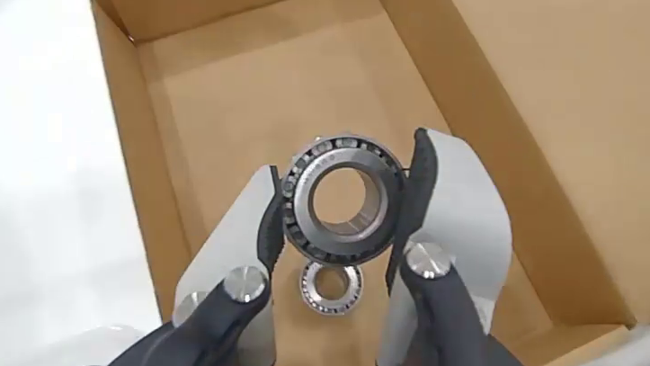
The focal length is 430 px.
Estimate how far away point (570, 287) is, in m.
0.23
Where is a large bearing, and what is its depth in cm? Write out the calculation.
Pixel: (365, 236)
Endpoints: (328, 264), (351, 134)
Apparent size = √((351 − 328)² + (264 − 134)²) = 132 px
Physical size ≈ 3.7 cm
Depth = focal length × physical size / apparent size = 430 × 3.7 / 132 = 12.1 cm
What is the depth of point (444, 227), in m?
0.09
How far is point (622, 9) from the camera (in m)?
0.25
